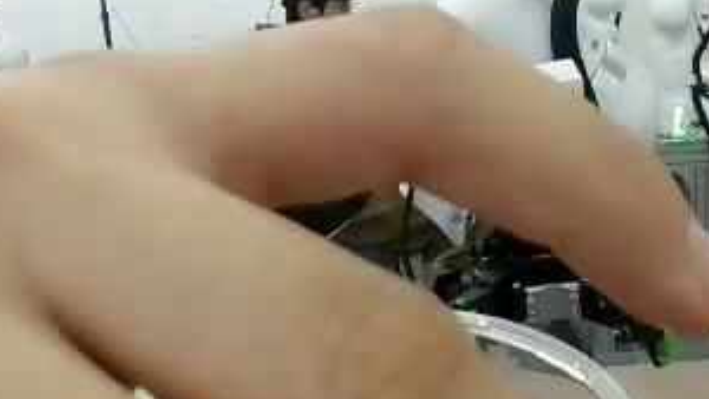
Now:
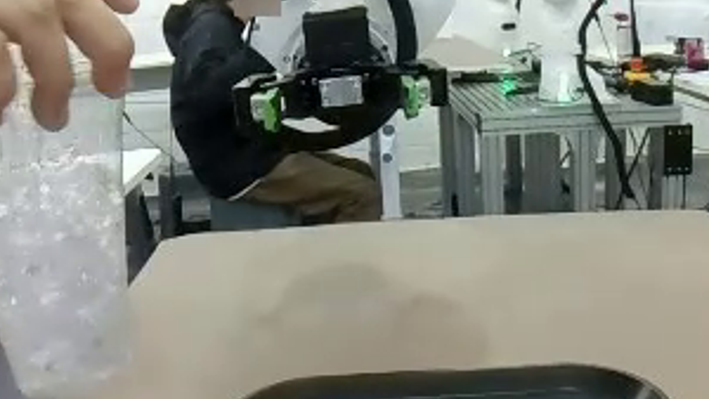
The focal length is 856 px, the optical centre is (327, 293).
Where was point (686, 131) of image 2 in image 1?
out of view
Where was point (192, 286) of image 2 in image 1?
out of view
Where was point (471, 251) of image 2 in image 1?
out of view
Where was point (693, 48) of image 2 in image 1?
out of view
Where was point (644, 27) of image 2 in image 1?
out of view
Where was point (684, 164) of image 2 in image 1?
out of view
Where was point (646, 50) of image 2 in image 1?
out of view
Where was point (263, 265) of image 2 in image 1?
out of view
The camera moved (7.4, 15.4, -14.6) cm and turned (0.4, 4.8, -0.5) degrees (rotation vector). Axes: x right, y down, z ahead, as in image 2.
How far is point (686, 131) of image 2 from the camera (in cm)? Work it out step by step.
Match in image 1: out of view, so can't triangulate
Depth ≈ 226.1 cm
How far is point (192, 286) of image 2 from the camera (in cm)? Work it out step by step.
Match in image 1: out of view, so can't triangulate
Depth ≈ 75.2 cm
